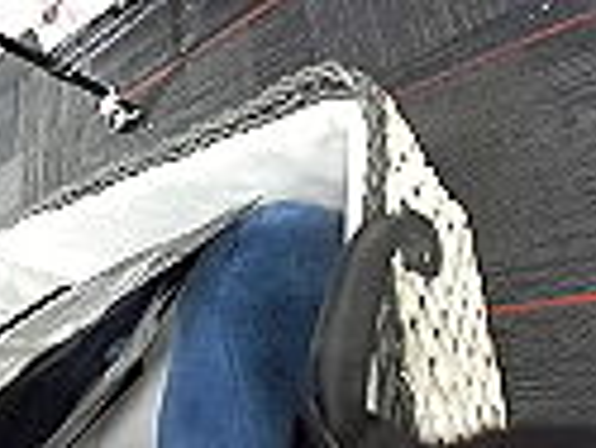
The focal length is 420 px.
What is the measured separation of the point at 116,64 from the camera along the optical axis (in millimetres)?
1040

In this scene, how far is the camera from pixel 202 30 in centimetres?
88.4

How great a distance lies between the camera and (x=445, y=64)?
2.006 feet

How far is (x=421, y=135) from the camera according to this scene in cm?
60.8

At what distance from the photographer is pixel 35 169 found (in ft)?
3.855

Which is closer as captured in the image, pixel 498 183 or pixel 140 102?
pixel 498 183

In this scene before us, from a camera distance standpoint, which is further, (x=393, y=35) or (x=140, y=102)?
(x=140, y=102)

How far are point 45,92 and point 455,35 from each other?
1181 mm

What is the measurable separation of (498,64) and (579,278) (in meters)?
0.288

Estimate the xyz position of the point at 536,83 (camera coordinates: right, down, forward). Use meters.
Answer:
(0.295, -0.175, 0.551)

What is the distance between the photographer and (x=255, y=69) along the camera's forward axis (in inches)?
31.07

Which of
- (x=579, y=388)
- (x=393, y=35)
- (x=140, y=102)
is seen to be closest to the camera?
(x=579, y=388)

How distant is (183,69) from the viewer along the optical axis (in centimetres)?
89.4

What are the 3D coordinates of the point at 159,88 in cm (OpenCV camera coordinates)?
(-31.6, -31.1, 92.6)

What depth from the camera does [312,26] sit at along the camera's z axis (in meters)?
0.738

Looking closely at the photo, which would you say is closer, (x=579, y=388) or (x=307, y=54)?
(x=579, y=388)

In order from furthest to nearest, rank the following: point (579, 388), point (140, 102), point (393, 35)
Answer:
point (140, 102)
point (393, 35)
point (579, 388)

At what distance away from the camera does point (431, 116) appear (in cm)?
60.9

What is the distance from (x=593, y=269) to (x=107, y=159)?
96.6 cm

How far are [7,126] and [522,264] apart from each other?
1.534 meters

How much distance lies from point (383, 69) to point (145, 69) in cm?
60.1

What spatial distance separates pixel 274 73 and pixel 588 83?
463 mm

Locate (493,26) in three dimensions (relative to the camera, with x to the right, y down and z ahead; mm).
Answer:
(260, -266, 588)
